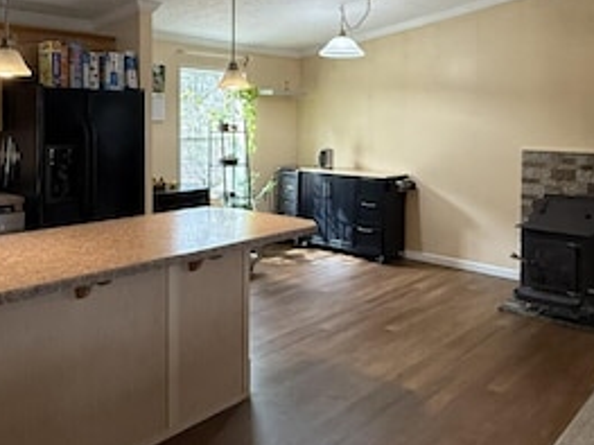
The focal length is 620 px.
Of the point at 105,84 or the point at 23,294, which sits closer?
the point at 23,294

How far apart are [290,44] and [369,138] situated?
1.36 metres

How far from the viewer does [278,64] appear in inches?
272

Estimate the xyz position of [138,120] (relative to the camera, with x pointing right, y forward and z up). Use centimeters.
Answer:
(-117, 456, 78)

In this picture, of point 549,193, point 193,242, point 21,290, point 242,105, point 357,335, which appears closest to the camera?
point 21,290

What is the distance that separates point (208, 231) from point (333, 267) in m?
3.10

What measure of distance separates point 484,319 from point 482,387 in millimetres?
1147

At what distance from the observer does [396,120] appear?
637 centimetres

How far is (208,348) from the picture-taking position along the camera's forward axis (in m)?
3.13

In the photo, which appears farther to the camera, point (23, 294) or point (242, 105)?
point (242, 105)

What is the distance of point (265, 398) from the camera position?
3.36 m

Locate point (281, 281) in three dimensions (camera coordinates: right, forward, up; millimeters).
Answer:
(-138, 5516, -464)

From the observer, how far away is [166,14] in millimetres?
5144

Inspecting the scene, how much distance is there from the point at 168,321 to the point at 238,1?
9.60 feet

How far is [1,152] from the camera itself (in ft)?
14.4

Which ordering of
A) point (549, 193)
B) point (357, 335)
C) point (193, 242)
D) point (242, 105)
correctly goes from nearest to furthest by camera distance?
point (193, 242), point (357, 335), point (549, 193), point (242, 105)

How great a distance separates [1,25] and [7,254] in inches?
95.6

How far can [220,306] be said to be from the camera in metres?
3.16

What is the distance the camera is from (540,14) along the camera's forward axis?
5.18 metres

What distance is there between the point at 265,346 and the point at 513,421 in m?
1.51

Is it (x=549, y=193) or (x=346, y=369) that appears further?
(x=549, y=193)

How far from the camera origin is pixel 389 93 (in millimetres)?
6380

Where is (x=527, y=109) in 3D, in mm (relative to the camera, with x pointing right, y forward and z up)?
(2016, 5385, 1015)
